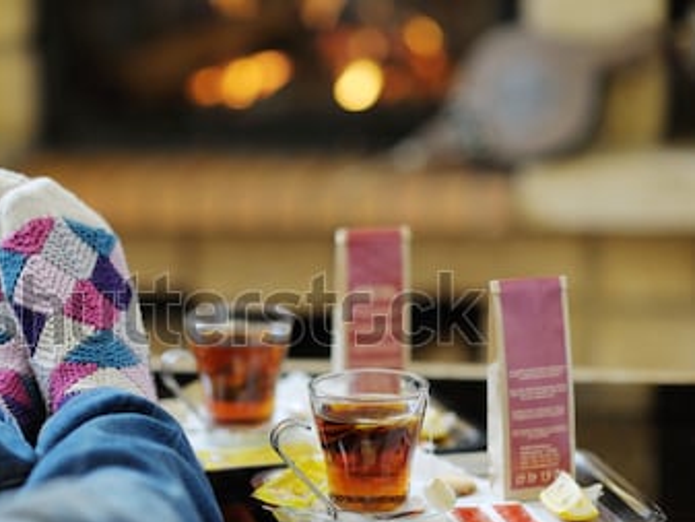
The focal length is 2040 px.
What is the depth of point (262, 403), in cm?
159.6
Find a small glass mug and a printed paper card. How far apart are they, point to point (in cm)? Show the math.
Small glass mug: pixel (363, 438), depth ≈ 136.6 cm
Printed paper card: pixel (528, 384), depth ≈ 141.7 cm
Gap in the image plane ≈ 12.3 cm
Depth gap = 141.7 - 136.6 = 5.1 cm
Straight-line distance = √(gap in the image plane² + depth gap²) = √(12.3² + 5.1²) = 13.3 cm
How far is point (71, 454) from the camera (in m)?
1.252
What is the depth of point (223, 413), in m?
1.592
